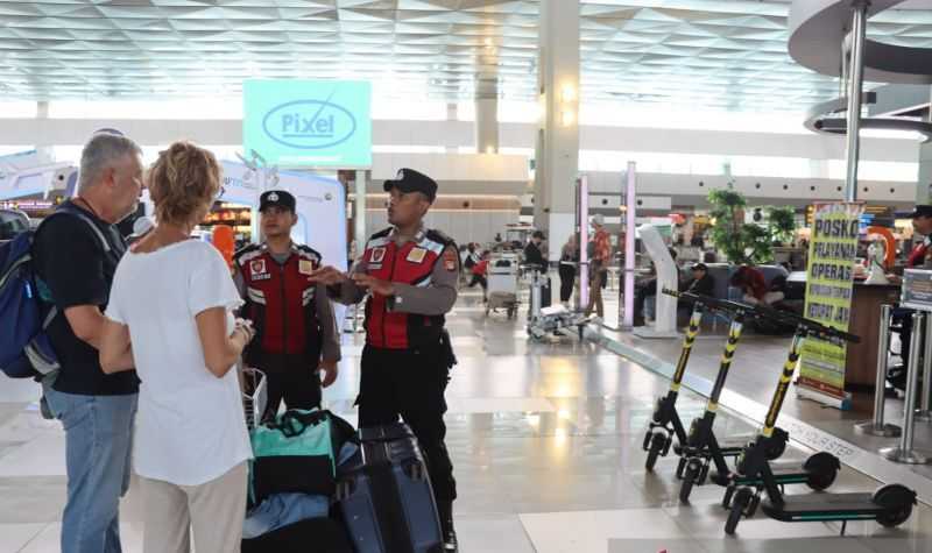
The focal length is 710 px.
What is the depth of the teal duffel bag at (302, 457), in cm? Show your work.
Edges: (250, 436), (356, 436)
Actual size ≈ 31.5 cm
Size in the image = 356 − 250 = 106 px
Depth = focal length × actual size ÷ size in the image = 710 × 31.5 ÷ 106 = 211.0 cm
